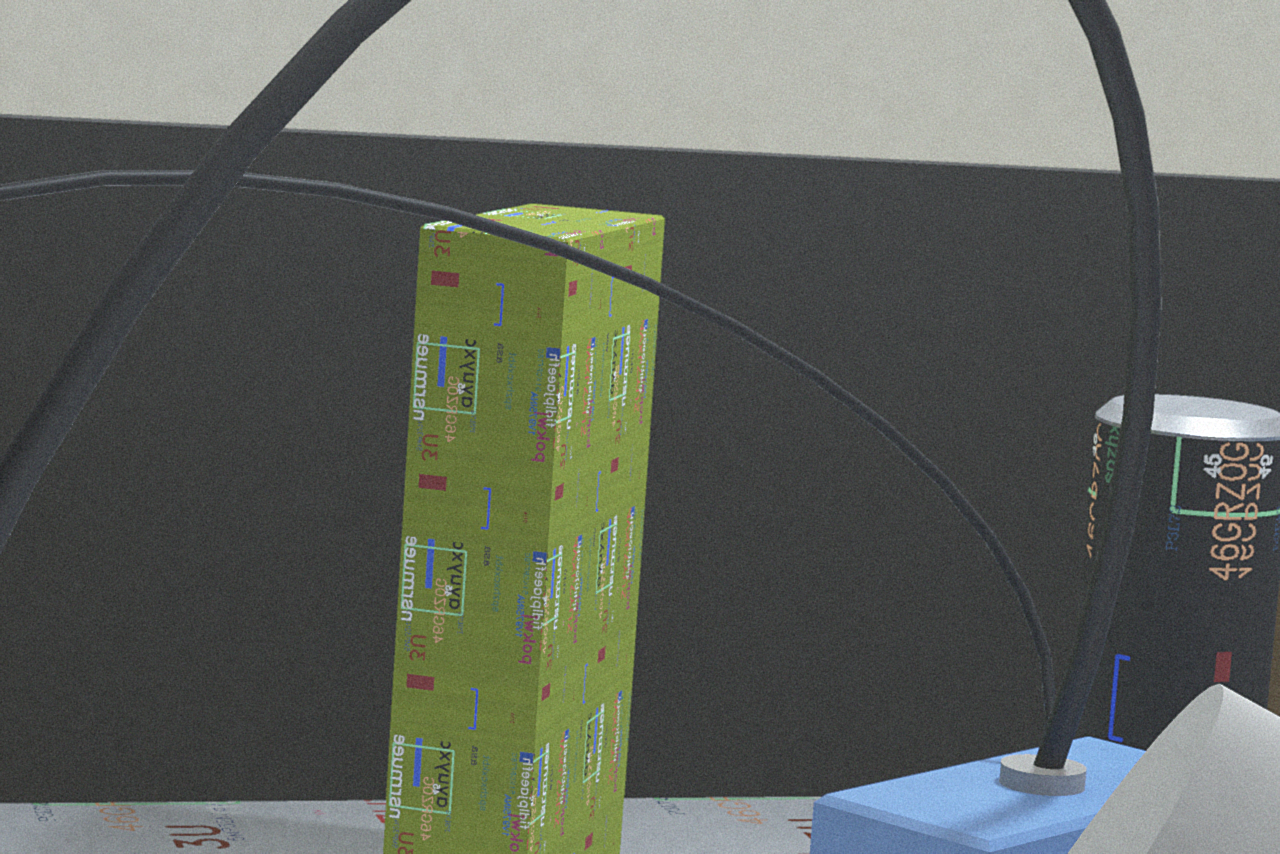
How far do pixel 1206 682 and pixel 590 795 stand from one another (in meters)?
0.166

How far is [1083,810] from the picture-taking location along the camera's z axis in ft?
2.617

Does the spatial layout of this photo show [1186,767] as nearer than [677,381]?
Yes

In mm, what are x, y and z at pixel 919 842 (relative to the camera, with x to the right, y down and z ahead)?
(64, 95, 776)

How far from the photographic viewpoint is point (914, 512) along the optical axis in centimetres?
139.5

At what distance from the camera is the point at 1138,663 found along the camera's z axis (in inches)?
35.62

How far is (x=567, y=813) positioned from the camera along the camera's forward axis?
87.0 cm

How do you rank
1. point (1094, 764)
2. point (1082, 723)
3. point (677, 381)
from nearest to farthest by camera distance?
point (1094, 764) < point (1082, 723) < point (677, 381)

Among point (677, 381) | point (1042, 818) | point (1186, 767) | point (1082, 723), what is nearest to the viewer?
point (1186, 767)

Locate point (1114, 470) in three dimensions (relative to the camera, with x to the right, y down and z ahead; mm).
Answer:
(111, 10, 796)

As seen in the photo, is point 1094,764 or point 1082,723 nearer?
point 1094,764

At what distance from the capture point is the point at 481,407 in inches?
32.57

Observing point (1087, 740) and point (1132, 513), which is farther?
point (1087, 740)

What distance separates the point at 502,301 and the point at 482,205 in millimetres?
504

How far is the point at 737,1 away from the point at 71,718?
7.452 ft

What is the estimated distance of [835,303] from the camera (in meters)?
1.371

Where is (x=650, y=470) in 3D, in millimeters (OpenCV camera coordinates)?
(4, 17, 1359)

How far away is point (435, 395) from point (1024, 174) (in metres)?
0.600

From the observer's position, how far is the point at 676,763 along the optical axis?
1.382m

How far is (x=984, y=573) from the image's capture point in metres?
1.409

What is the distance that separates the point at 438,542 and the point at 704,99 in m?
2.681

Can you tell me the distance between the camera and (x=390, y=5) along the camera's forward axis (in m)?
0.599

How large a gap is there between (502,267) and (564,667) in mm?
105
